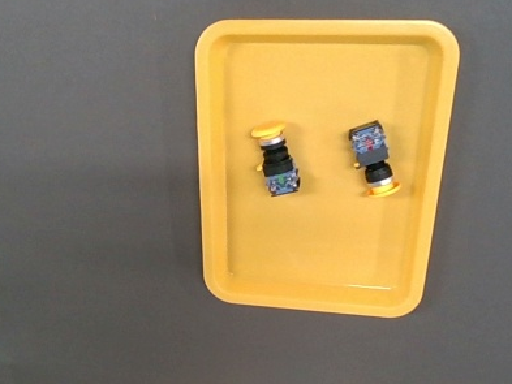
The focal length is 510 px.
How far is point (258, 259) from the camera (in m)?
0.643
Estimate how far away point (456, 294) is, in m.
0.611
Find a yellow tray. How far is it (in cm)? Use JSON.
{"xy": [327, 247], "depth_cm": 61.9}
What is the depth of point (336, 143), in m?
0.568
